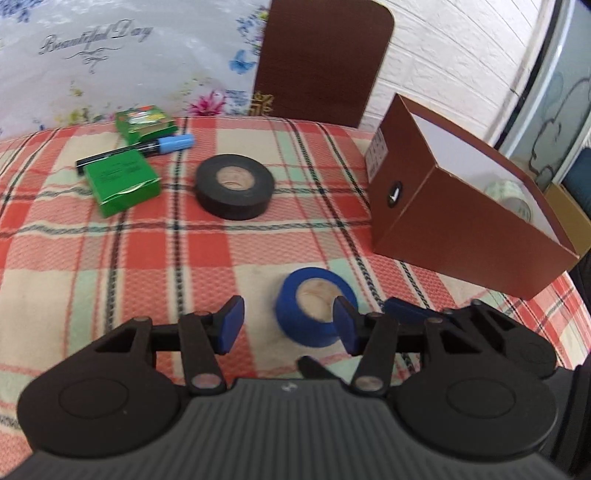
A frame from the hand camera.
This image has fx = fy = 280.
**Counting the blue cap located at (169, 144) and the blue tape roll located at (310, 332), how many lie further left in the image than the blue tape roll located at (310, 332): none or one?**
One.

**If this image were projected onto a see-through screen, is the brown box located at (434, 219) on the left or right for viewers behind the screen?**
Left.

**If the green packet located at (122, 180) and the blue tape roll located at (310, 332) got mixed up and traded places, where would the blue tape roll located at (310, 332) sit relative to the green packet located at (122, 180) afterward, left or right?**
Left.

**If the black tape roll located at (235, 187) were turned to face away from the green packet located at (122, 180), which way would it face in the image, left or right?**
Right.

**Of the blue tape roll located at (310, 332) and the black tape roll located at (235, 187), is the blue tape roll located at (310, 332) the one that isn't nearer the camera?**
No.

